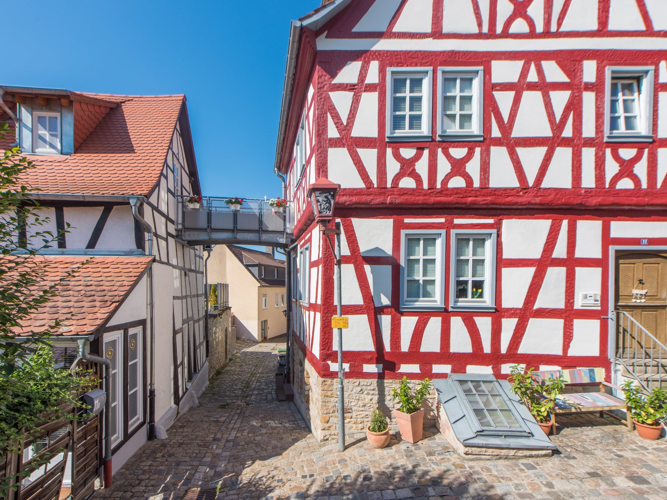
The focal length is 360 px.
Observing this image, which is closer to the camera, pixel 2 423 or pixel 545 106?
pixel 2 423

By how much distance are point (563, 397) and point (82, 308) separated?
25.7ft

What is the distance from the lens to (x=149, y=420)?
740 cm

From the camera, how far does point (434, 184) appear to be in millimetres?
6424

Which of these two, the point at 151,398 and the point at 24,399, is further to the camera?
the point at 151,398

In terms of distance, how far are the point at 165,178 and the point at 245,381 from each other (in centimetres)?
823

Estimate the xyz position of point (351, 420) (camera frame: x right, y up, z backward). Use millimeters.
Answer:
(301, -2937, -6288)

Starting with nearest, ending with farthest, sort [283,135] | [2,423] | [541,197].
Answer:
[2,423], [541,197], [283,135]

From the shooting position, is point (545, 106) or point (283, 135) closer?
point (545, 106)

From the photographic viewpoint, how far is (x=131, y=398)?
22.4ft

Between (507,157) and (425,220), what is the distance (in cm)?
180

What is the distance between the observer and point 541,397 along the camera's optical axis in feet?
20.6

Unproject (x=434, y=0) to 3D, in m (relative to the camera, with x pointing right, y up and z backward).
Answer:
(1.77, 4.39, -6.45)

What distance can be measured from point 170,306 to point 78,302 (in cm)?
355

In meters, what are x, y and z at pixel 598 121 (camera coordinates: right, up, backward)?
(4.64, 2.25, -6.50)

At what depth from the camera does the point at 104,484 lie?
5387 millimetres

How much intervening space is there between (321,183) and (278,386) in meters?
8.05

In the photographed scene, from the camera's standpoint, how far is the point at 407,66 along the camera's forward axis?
6.41m

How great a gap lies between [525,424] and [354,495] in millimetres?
2839

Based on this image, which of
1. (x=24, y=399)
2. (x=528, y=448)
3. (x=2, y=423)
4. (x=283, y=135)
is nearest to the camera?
(x=2, y=423)

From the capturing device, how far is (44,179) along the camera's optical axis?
7.23 m

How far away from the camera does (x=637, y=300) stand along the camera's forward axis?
21.7 ft

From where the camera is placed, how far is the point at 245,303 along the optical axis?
84.4 ft
